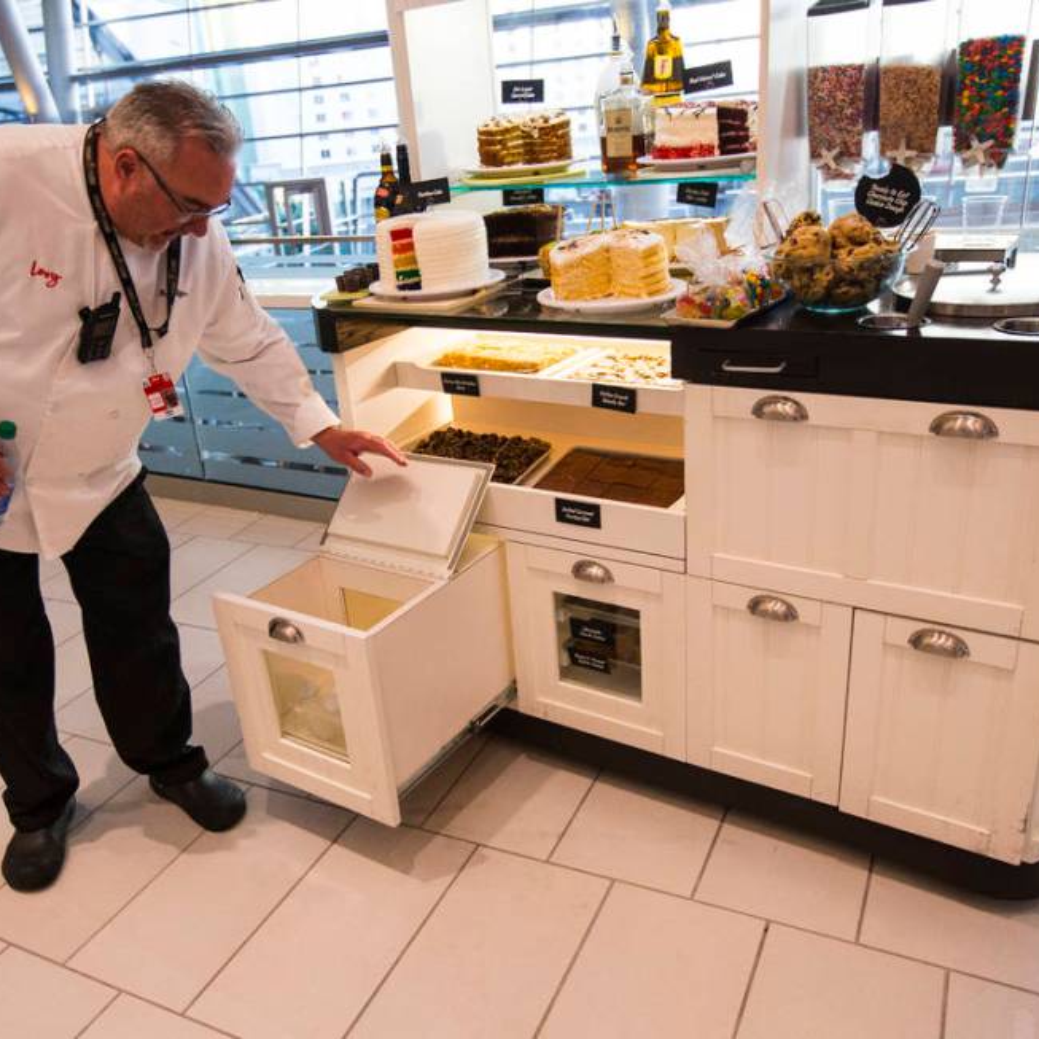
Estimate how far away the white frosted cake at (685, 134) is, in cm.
213.1
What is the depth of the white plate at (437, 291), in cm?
221.0
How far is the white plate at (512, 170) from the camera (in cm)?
240.2
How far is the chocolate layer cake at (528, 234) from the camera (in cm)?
247.7
